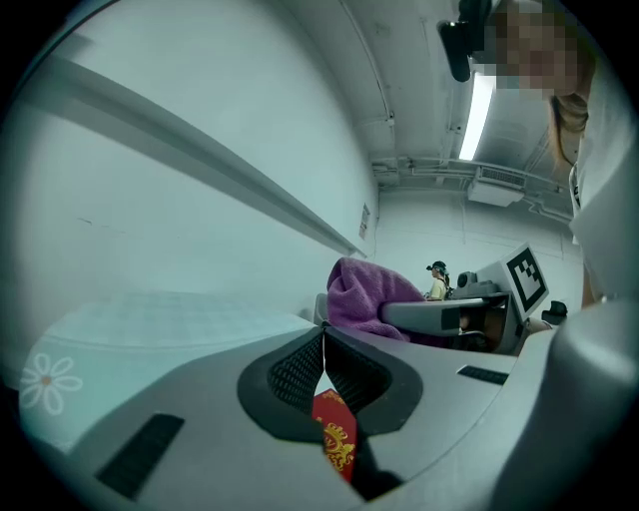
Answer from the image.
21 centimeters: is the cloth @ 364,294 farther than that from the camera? No
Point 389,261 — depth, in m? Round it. The camera is 2.65 meters from point 389,261.
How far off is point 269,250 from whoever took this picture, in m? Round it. About 1.04 meters from the camera.
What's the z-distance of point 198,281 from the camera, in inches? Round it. Point 198,281 sits about 26 inches away.
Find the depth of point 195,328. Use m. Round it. It's 0.38 meters away.
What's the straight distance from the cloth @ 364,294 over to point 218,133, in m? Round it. 0.82 meters or so.
